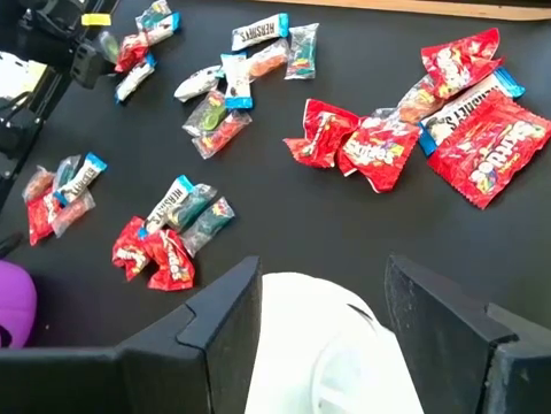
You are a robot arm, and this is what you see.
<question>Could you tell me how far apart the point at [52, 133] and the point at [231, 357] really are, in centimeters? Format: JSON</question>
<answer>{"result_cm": 73.4}</answer>
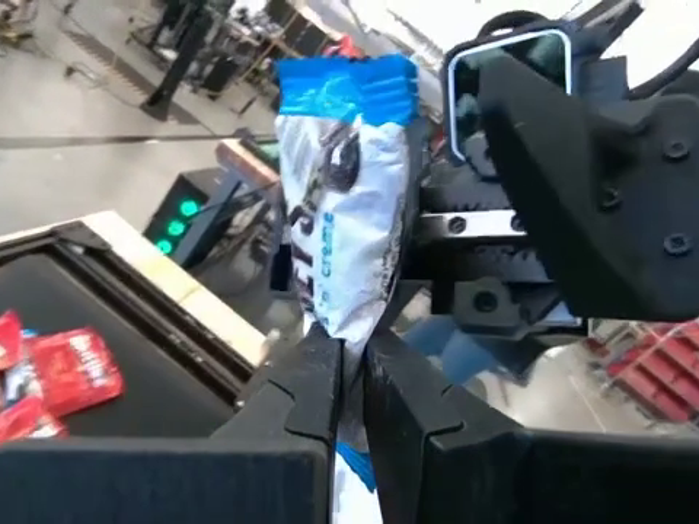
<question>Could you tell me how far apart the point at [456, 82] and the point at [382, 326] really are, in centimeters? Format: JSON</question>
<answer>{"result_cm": 12.3}</answer>
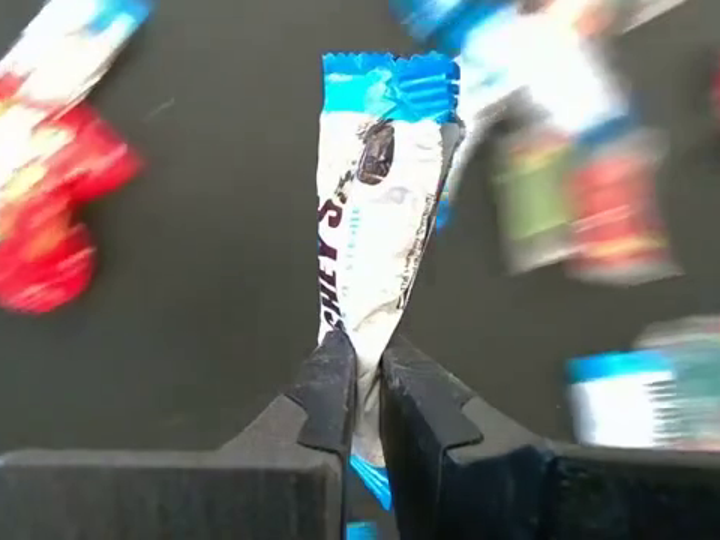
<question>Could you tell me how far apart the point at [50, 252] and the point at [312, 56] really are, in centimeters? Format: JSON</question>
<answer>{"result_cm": 14.2}</answer>
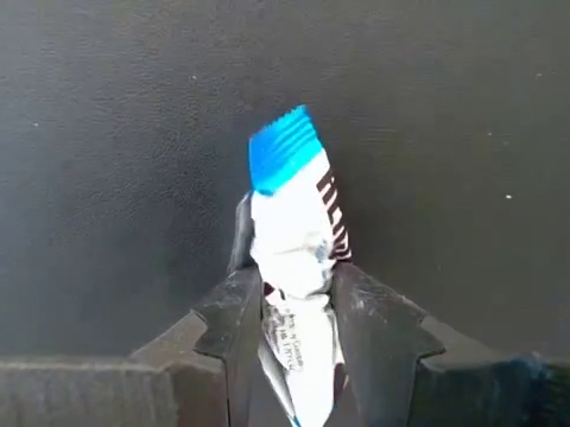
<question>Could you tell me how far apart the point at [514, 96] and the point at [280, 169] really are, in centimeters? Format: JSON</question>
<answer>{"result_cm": 6.9}</answer>
